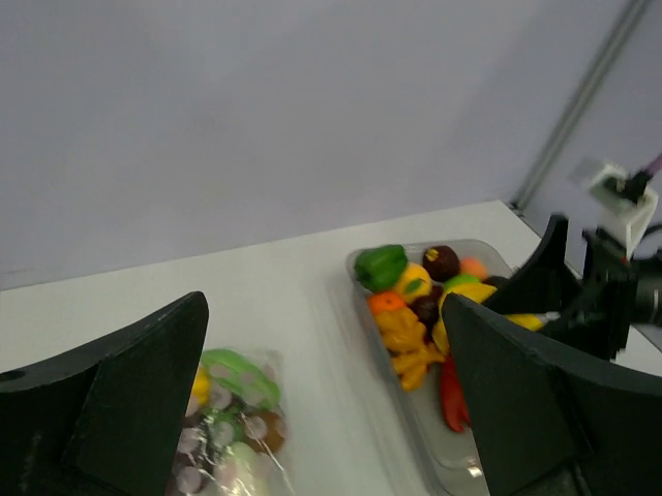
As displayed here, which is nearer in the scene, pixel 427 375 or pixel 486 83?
pixel 427 375

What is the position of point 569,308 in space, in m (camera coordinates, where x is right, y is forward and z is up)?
(0.175, 0.295, -0.042)

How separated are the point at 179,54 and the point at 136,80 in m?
0.066

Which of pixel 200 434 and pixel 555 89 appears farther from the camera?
pixel 555 89

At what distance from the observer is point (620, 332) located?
0.932ft

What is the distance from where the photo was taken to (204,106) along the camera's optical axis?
580 millimetres

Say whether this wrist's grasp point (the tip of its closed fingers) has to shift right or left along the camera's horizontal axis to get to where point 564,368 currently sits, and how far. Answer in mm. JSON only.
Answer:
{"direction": "right", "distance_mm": 48}

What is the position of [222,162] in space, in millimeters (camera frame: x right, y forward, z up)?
(-179, 658, 146)

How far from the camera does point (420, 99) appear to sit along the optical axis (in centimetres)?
72.8

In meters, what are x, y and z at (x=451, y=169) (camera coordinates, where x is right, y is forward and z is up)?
(0.267, 0.903, 0.184)

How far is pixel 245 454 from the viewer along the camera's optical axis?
0.479m

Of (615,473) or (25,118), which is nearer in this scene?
(615,473)

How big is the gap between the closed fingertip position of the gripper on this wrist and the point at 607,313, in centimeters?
24.0

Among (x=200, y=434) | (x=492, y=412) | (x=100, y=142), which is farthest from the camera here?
(x=100, y=142)

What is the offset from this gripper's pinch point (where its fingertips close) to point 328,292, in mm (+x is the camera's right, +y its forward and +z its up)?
(-6, 608, -58)

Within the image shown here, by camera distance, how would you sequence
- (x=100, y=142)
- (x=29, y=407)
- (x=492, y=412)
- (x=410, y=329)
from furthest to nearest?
(x=410, y=329) > (x=100, y=142) > (x=492, y=412) > (x=29, y=407)

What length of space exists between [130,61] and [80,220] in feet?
0.883

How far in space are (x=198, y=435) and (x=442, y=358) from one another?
379 millimetres

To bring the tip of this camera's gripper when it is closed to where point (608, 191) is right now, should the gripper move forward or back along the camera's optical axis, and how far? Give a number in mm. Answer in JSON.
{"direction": "forward", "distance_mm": 141}

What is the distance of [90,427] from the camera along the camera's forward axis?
0.250ft

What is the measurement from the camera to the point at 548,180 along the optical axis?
1.005 meters

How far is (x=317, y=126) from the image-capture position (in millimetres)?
682

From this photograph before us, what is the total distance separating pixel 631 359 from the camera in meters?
0.745

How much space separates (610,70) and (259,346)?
0.890 meters

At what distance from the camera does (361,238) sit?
0.878 m

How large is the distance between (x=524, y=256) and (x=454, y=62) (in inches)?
18.12

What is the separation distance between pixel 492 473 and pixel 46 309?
74.3cm
